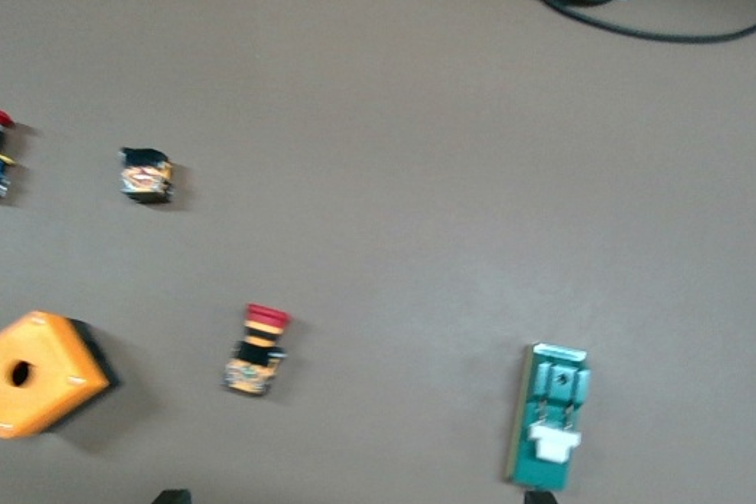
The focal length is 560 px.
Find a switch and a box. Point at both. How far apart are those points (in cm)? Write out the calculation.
Switch: pixel (551, 413), depth ≈ 46.3 cm
Box: pixel (29, 373), depth ≈ 44.8 cm
Gap across the image ≈ 42.5 cm
Depth gap = 46.3 − 44.8 = 1.5 cm
Total distance = √(gap across the image² + depth gap²) = √(42.5² + 1.5²) = 42.5 cm
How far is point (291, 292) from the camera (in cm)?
50.8
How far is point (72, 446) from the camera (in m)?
0.49
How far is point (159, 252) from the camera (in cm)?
51.2
